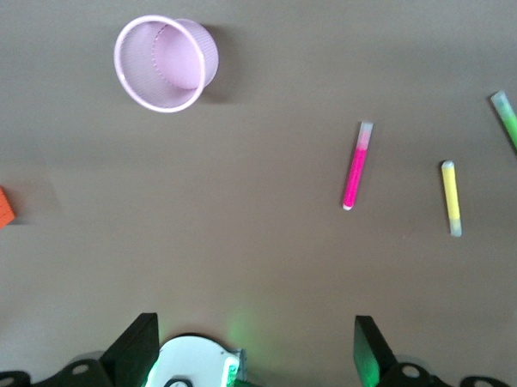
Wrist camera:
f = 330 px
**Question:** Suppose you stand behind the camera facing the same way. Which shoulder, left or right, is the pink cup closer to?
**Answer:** left

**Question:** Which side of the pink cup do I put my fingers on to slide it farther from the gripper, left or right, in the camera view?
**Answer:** right

